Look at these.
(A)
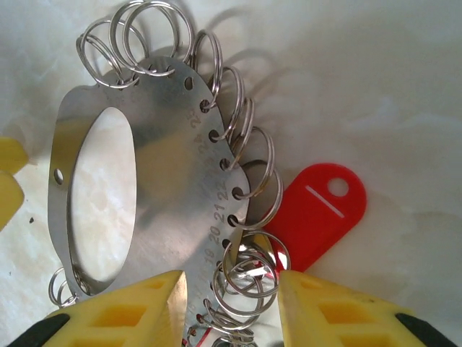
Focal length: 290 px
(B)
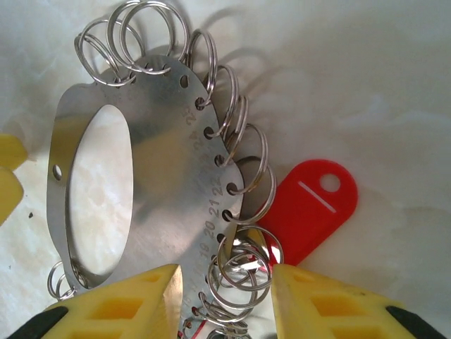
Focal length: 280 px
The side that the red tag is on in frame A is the right.
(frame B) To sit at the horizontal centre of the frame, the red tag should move left.
